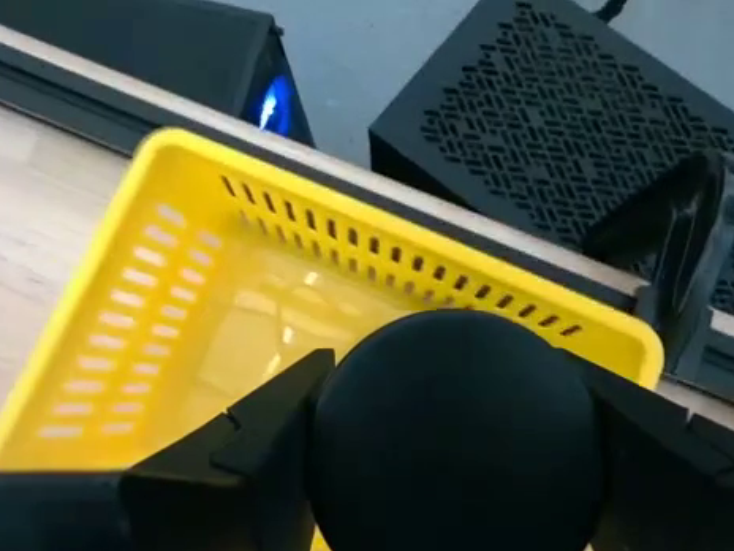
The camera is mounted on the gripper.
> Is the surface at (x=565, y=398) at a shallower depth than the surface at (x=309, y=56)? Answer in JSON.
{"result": true}
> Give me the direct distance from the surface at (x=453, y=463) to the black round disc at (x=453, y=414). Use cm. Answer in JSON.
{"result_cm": 0.7}
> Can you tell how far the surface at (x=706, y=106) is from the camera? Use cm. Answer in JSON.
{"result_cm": 49.0}
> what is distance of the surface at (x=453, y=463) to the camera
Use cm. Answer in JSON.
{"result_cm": 7.6}
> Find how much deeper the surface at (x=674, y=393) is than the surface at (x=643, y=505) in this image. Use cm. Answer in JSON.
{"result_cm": 10.9}
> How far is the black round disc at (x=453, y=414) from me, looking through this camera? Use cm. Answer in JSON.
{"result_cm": 7.8}
